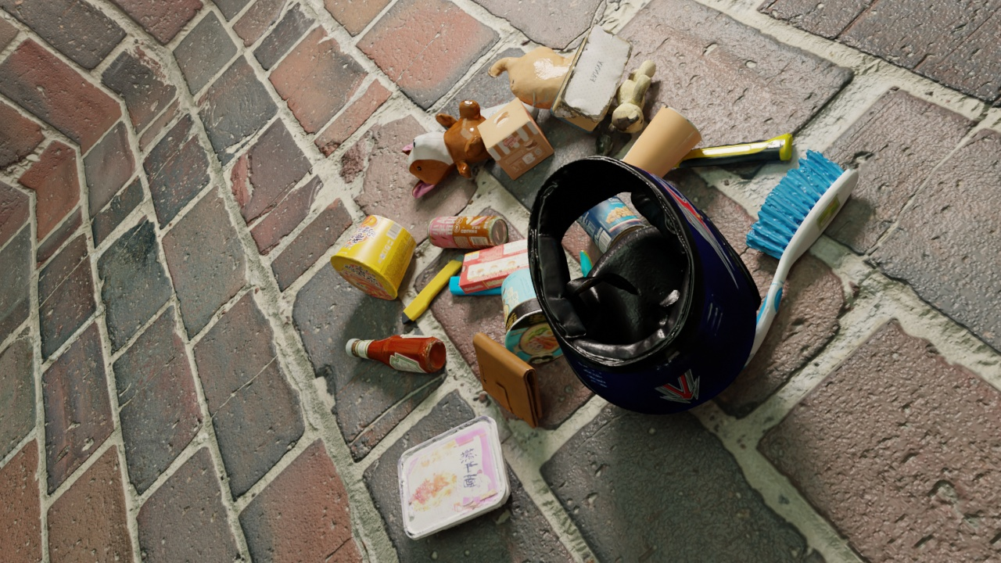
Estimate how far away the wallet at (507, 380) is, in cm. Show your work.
Opposite edges: (476, 334), (537, 426)
Actual size: about 16.3 cm
Apparent size = sqrt((537 - 476)^2 + (426 - 334)^2) = 110 px
Focal length: about 720 px
Distance from the camera = focal length * actual size / apparent size = 720 * 16.3 / 110 = 106.7 cm
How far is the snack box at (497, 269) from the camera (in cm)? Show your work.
Opposite edges: (459, 276), (528, 258)
Actual size: about 11.8 cm
Apparent size = sqrt((528 - 459)^2 + (276 - 258)^2) = 71 px
Distance from the camera = focal length * actual size / apparent size = 720 * 11.8 / 71 = 119.7 cm
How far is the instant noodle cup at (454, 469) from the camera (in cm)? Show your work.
Opposite edges: (400, 497), (503, 456)
Actual size: about 16.1 cm
Apparent size = sqrt((503 - 400)^2 + (497 - 456)^2) = 111 px
Distance from the camera = focal length * actual size / apparent size = 720 * 16.1 / 111 = 104.4 cm
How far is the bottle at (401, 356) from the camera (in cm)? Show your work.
Opposite edges: (345, 347), (446, 356)
Actual size: about 17.4 cm
Apparent size = sqrt((446 - 345)^2 + (356 - 347)^2) = 101 px
Distance from the camera = focal length * actual size / apparent size = 720 * 17.4 / 101 = 124.0 cm
